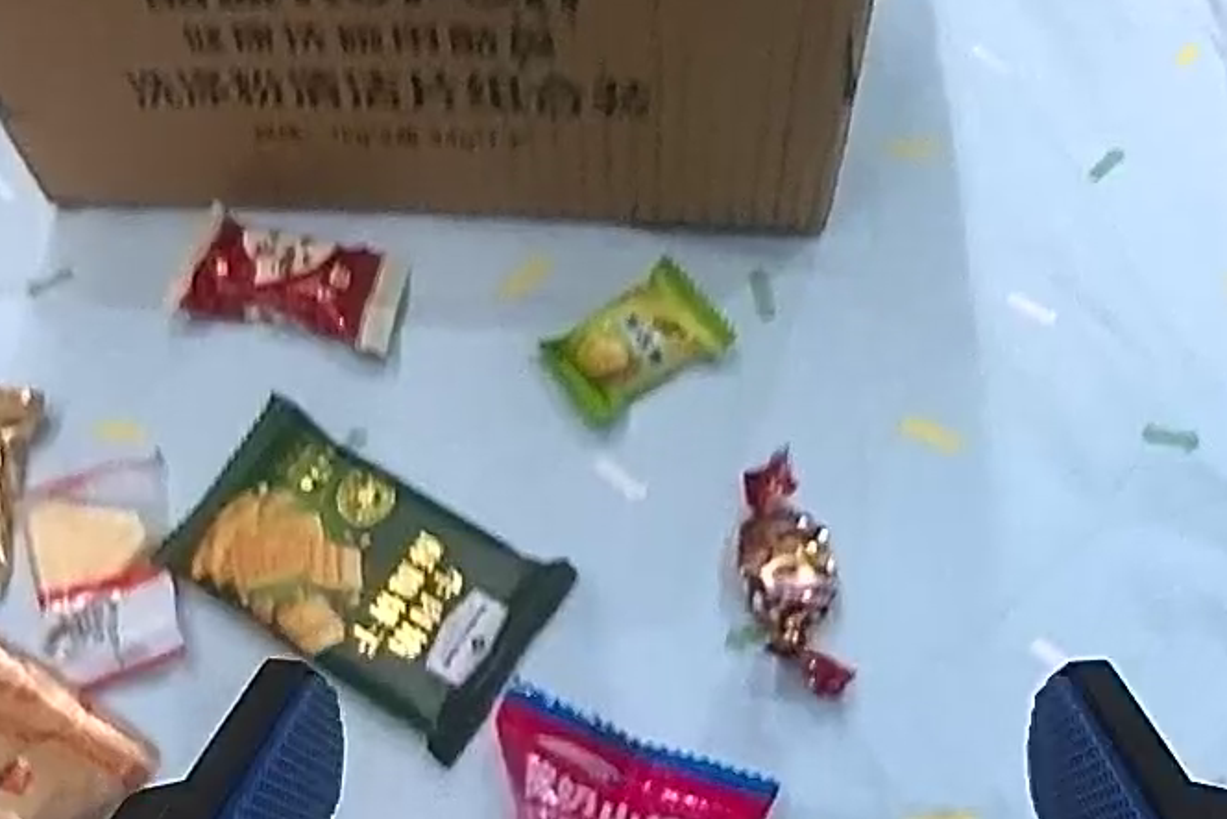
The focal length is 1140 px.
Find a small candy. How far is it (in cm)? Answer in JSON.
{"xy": [786, 553], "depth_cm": 24.5}
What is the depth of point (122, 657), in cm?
23.5
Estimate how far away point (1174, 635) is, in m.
0.249
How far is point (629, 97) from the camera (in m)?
0.259
